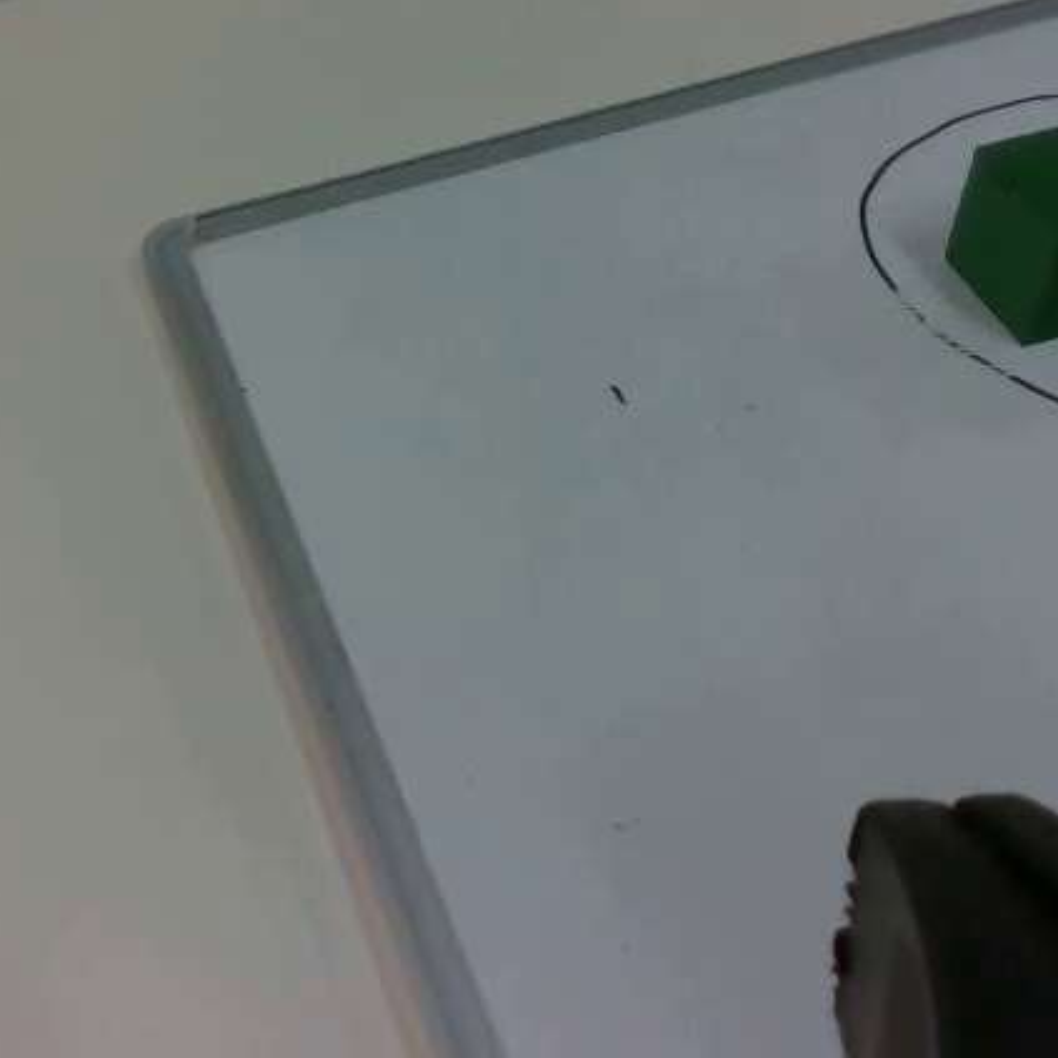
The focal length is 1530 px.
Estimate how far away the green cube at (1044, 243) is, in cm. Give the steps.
Actual size ~ 6.9 cm
Opposite edges: (1044, 131), (1044, 338)
Size in the image = 338 - 131 = 207 px
Depth = focal length * actual size / size in the image = 1530 * 6.9 / 207 = 51.0 cm
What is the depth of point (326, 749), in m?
0.438
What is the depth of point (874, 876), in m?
0.113
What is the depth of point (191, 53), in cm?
68.1
